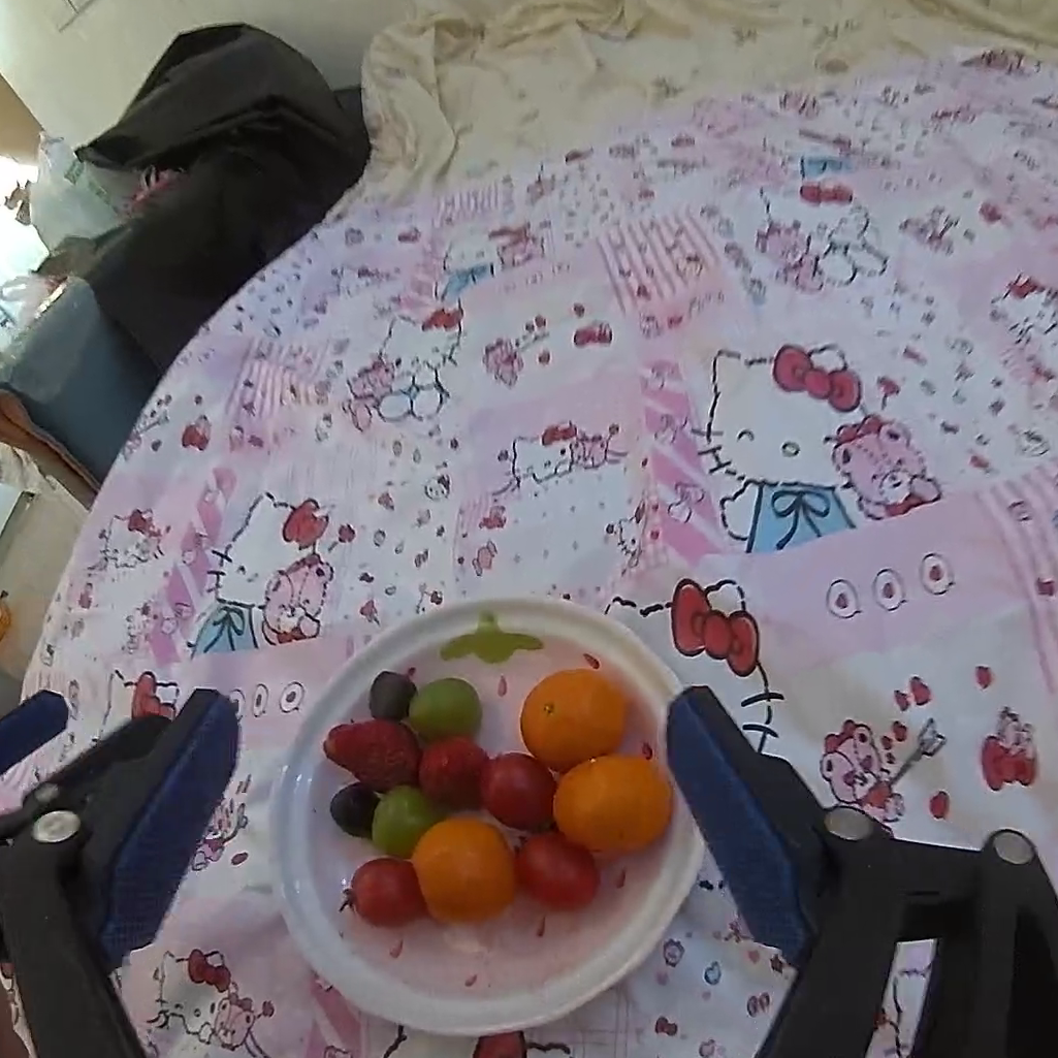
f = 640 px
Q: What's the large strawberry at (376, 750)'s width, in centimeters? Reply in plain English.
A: From the image, the width of the large strawberry at (376, 750) is estimated at 4.2 cm.
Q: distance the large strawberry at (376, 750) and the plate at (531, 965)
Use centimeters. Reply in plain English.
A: The distance separating the large strawberry at (376, 750) and the plate at (531, 965) is roughly 11.7 cm.
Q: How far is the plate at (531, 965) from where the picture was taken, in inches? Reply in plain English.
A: From the lens, the plate at (531, 965) is about 8.1 in away.
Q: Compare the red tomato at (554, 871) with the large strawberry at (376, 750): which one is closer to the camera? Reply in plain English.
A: Comparing the red tomato at (554, 871) and the large strawberry at (376, 750), the smaller distance from the camera belongs to the red tomato.
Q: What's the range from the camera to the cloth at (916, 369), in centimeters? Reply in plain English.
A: In this image, the depth of the cloth at (916, 369) is roughly 26.3 cm.
